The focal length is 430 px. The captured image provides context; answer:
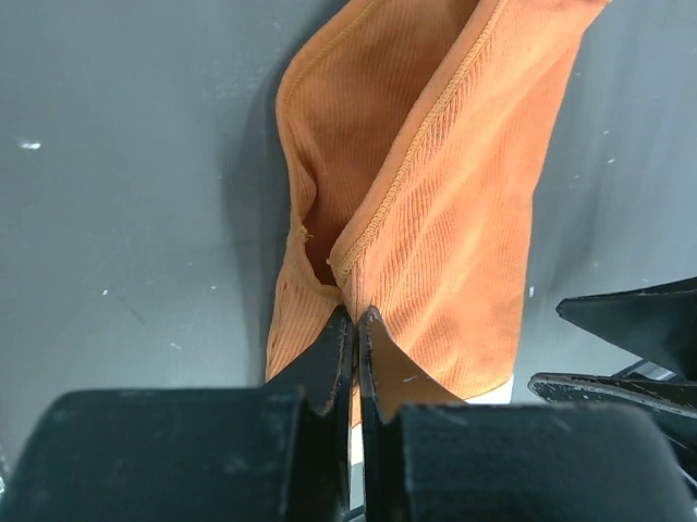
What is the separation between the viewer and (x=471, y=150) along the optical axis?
6.52 inches

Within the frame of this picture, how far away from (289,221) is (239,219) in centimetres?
2.0

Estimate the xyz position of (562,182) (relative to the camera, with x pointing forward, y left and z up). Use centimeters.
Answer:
(23.5, -11.6, 4.4)

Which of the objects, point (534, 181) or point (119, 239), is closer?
point (119, 239)

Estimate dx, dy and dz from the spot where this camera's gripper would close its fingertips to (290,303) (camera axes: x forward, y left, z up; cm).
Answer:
(1.0, 2.5, 0.3)

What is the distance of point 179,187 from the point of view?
0.460 feet

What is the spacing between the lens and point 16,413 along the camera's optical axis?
0.142 meters

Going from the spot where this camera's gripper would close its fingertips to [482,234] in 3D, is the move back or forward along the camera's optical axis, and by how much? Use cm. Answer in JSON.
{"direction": "forward", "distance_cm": 4.8}

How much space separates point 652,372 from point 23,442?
1.514ft

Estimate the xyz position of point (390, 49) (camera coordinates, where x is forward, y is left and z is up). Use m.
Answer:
(0.151, -0.013, 0.076)

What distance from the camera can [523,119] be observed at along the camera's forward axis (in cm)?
18.8

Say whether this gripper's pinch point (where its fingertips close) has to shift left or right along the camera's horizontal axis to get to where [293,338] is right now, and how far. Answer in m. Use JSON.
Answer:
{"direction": "left", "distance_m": 0.024}

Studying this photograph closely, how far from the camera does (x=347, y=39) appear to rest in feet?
0.476

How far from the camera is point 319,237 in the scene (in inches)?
6.23

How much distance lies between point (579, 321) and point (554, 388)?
2.66 inches

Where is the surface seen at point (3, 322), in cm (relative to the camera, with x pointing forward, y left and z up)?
(13.0, 10.8, -1.9)

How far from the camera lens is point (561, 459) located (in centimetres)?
3.1

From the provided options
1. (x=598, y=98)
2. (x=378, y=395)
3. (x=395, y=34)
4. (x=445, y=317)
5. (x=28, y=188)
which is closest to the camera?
(x=378, y=395)

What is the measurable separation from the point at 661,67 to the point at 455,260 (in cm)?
17.9

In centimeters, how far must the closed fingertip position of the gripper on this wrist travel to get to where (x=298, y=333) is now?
2.6

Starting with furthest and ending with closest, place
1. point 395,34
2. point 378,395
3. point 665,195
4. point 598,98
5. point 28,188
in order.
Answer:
point 665,195 > point 598,98 > point 395,34 > point 28,188 > point 378,395

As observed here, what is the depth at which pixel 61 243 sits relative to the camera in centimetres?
13.0

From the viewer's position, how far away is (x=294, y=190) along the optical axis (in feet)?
0.498

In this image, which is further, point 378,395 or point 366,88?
point 366,88

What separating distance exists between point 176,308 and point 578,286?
0.253m

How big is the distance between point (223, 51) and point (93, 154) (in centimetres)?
5.0

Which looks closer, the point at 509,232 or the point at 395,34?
the point at 395,34
